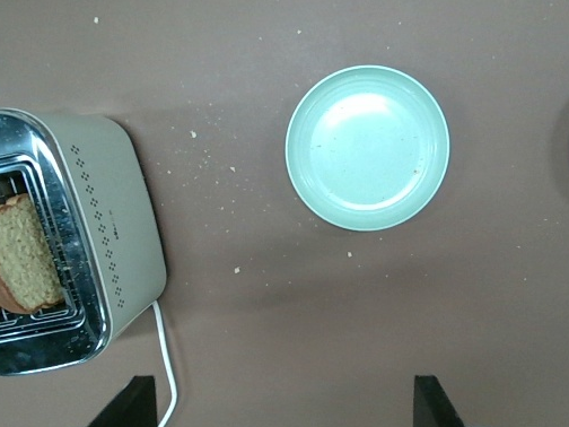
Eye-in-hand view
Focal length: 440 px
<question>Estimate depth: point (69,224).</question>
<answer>16.0 in.</answer>
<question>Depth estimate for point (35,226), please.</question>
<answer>16.5 in.</answer>
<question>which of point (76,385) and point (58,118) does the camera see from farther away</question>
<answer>Point (76,385).</answer>
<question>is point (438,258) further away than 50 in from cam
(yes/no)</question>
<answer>No.</answer>
